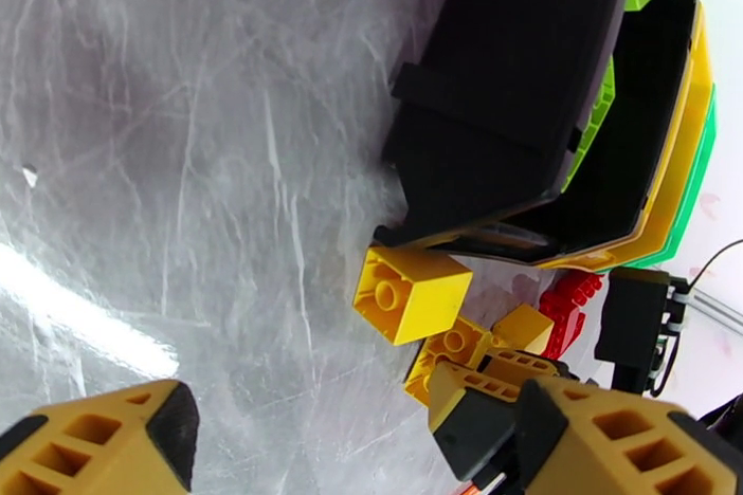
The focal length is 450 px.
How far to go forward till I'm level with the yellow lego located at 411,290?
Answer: 8.1cm
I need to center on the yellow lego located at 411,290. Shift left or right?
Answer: Right
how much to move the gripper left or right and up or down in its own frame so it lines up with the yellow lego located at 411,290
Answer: 1.9cm to the right, then 3.5cm down
